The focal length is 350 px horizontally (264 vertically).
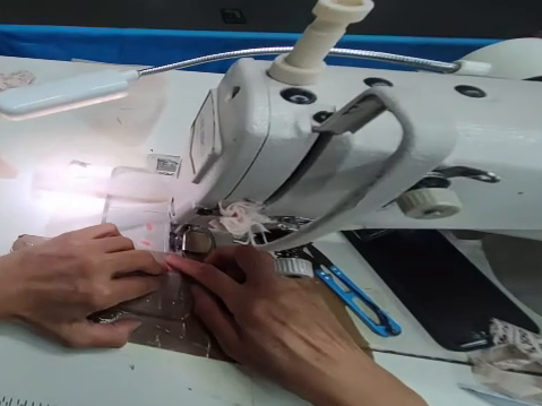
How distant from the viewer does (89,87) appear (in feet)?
0.594

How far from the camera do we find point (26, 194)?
0.288 m

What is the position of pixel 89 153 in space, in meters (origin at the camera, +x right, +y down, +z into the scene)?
(-0.176, -0.068, 0.346)

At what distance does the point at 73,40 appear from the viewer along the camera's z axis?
48.9 centimetres

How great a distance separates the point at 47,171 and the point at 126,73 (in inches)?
7.40

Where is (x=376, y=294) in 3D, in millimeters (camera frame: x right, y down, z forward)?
(72, 95, 378)

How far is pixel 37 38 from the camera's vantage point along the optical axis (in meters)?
0.469

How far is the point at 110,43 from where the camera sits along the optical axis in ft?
1.666

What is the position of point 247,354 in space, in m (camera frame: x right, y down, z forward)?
(-0.017, 0.131, 0.272)

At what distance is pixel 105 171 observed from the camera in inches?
13.44

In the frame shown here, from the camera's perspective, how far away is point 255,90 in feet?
0.497

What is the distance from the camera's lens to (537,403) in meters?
0.375

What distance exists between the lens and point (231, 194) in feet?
0.573
